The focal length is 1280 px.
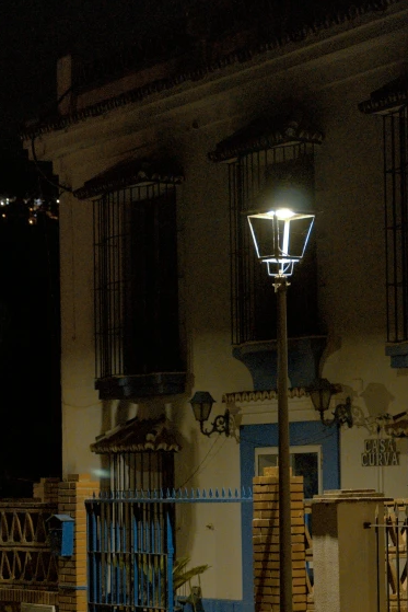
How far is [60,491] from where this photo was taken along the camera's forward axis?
12.8m

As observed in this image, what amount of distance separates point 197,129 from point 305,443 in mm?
4689

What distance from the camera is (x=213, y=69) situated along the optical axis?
1700 centimetres

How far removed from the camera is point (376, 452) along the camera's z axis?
49.2ft

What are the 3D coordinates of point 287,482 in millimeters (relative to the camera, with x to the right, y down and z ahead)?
(609, 1289, 9360)

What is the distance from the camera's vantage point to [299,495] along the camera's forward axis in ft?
34.9

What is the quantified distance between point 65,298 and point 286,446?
1080cm

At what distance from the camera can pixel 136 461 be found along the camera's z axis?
60.0ft

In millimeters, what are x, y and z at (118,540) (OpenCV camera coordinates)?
(-821, 2253, 12278)

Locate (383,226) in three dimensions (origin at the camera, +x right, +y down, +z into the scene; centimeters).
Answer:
(211, -94, 1513)

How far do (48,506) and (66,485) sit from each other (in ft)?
1.63

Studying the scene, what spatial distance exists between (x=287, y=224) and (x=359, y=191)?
5.82 meters

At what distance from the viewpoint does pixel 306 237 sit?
10.0 metres

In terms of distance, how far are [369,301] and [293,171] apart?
207cm

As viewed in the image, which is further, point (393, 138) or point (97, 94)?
point (97, 94)

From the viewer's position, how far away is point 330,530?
33.3 feet

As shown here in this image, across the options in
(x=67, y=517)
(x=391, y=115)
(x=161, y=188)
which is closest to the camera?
(x=67, y=517)

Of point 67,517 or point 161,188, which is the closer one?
point 67,517

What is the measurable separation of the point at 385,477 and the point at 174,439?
3.71 meters

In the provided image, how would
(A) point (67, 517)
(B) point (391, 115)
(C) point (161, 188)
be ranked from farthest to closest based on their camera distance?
(C) point (161, 188), (B) point (391, 115), (A) point (67, 517)

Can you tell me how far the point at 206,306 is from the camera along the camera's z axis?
17381 millimetres

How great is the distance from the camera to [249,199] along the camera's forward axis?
1661 centimetres
